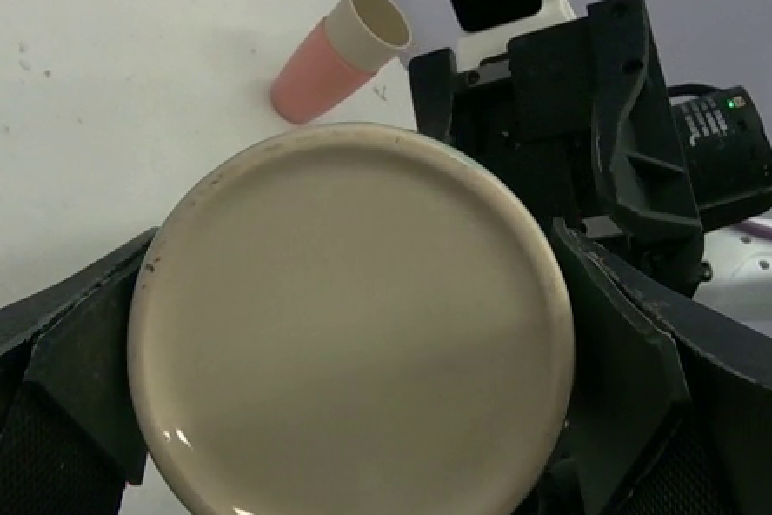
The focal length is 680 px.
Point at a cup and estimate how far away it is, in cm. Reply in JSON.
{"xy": [364, 32], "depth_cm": 63.1}
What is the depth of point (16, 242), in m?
0.45
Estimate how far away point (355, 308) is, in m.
0.11
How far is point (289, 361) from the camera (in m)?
0.11
